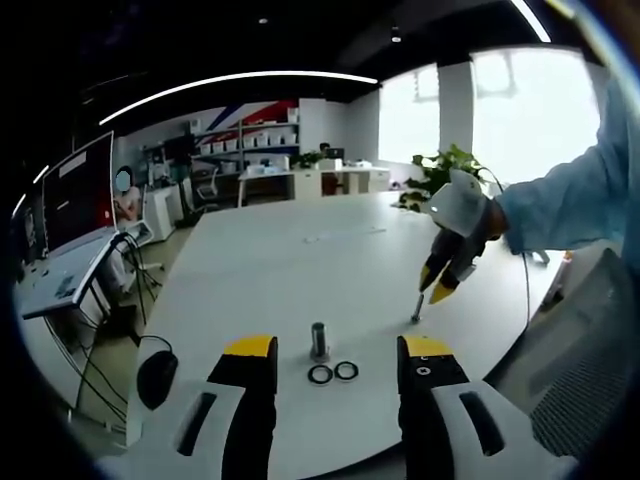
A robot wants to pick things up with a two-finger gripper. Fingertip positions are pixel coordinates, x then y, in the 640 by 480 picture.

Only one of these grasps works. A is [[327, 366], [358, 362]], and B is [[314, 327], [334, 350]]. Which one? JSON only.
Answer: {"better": "B", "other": "misses"}

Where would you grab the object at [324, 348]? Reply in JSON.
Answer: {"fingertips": [[304, 341], [333, 339]]}

